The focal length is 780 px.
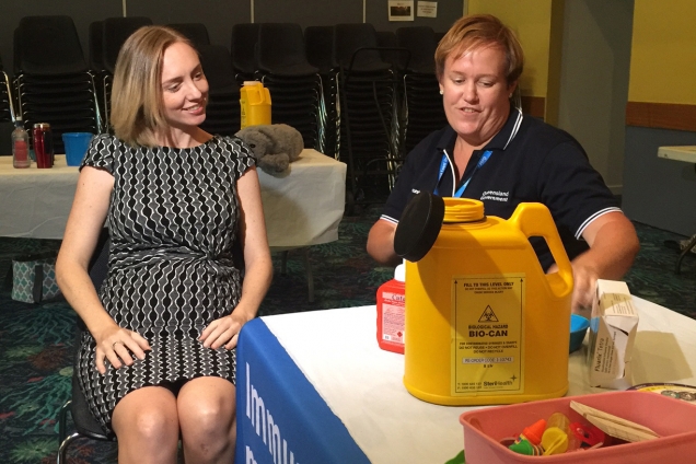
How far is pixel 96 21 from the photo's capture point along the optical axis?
224 inches

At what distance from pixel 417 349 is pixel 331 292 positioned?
2.90 m

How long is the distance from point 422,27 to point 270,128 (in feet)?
11.9

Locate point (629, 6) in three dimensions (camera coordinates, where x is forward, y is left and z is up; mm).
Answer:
(6125, -2209, 1772)

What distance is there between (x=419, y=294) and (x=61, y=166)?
8.17ft

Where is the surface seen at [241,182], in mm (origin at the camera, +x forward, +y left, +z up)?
(1922, 262, 122)

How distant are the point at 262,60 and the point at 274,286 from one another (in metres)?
2.30

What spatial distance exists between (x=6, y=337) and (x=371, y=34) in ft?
12.4

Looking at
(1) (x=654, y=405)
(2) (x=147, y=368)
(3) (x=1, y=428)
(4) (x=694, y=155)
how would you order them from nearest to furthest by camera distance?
1. (1) (x=654, y=405)
2. (2) (x=147, y=368)
3. (3) (x=1, y=428)
4. (4) (x=694, y=155)

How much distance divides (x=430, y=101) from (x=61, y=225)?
3.60m

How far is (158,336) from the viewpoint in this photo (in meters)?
1.66

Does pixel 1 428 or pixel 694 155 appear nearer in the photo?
pixel 1 428

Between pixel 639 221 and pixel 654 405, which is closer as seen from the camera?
pixel 654 405

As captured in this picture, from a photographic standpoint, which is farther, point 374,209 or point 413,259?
point 374,209

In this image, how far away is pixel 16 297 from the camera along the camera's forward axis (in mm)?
3656

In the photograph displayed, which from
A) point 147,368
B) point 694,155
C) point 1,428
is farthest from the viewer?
point 694,155

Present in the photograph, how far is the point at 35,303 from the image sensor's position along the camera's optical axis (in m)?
3.63

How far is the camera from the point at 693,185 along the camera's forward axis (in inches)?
194

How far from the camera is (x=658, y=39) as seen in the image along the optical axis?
5.06 meters

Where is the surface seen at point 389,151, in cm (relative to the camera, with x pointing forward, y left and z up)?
(603, -32, 62)

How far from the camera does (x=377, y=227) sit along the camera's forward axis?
1743mm

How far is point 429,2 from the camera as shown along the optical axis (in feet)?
22.5

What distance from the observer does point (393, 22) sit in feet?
22.2
